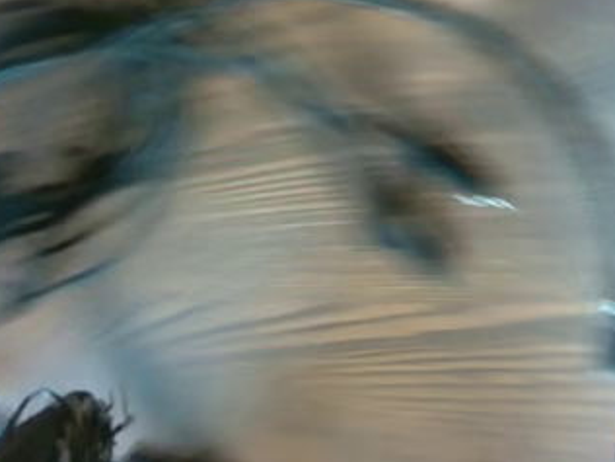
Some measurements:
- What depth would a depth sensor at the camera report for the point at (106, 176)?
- around 34.0cm
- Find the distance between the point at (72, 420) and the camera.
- around 8.7cm
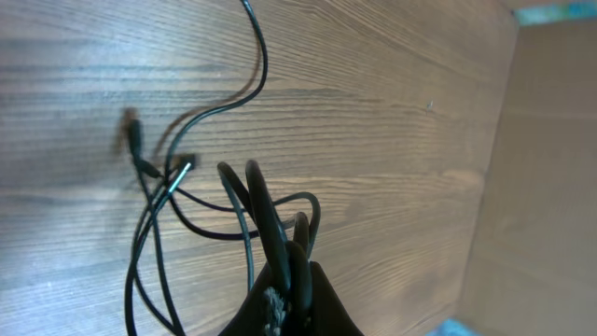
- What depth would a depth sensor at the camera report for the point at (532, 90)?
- around 72.4cm
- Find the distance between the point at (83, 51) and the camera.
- around 23.5cm
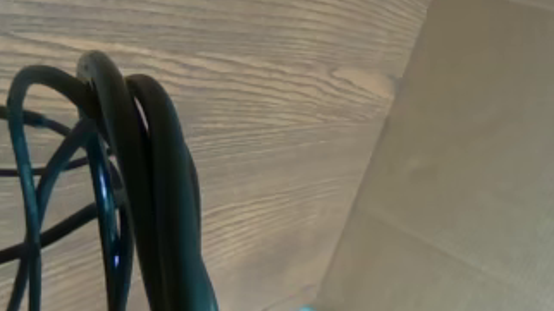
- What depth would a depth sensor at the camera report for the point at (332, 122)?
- around 77.1cm
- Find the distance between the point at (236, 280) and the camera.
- around 72.6cm
